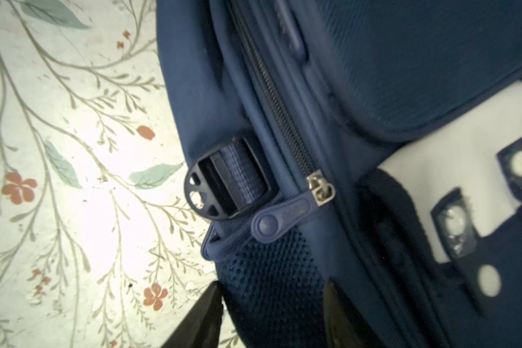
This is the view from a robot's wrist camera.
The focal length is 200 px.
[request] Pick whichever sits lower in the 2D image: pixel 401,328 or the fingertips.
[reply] pixel 401,328
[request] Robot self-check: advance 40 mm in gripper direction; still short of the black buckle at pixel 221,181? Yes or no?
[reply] no
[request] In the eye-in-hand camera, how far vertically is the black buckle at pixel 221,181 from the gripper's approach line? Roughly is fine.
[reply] 46 mm up
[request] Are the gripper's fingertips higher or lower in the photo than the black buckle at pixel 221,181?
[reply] lower
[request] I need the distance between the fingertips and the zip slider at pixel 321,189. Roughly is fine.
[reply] 50 mm
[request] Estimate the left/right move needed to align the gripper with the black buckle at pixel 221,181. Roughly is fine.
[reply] 22 mm to the left
